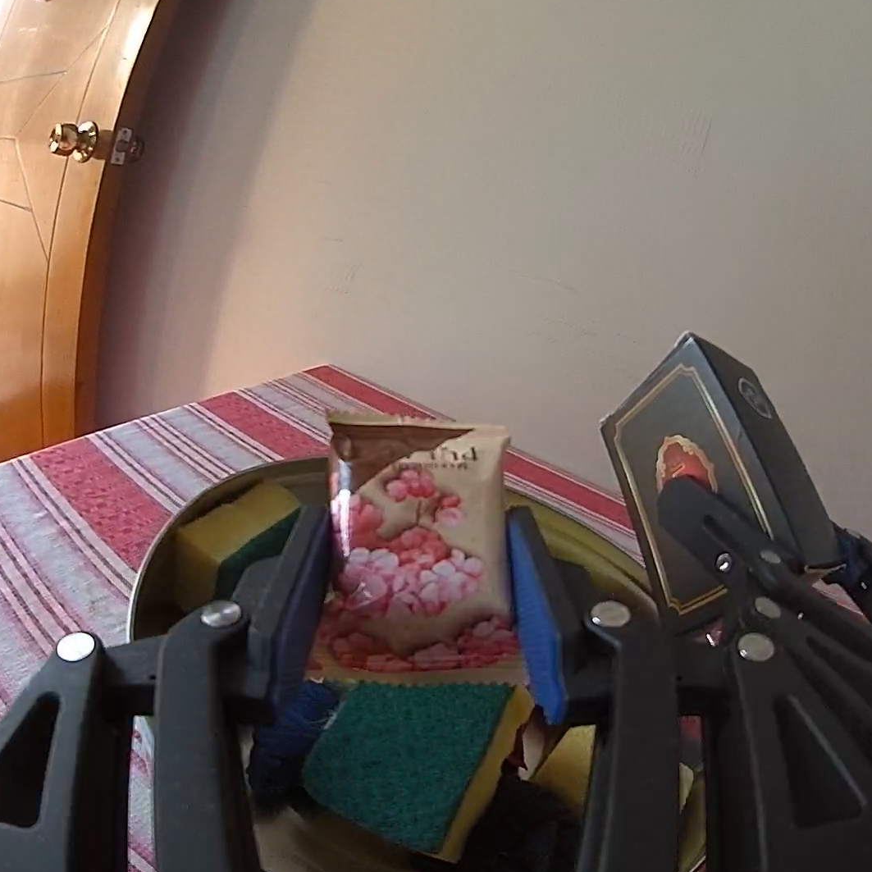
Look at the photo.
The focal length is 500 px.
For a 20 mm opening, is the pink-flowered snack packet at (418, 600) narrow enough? no
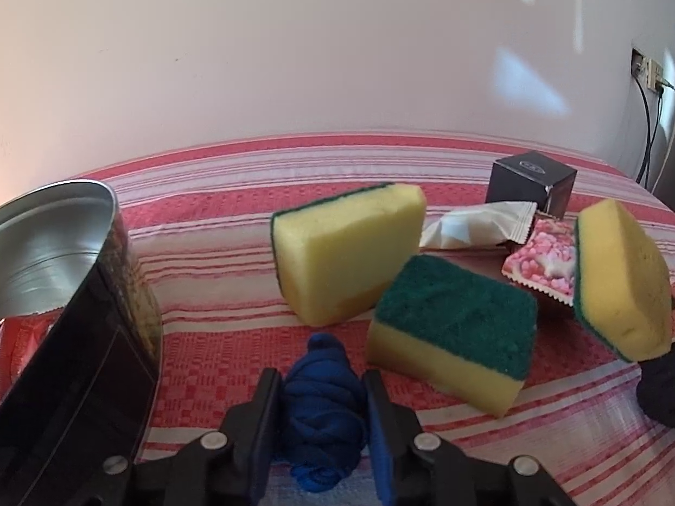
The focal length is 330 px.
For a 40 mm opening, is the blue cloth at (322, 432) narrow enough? yes
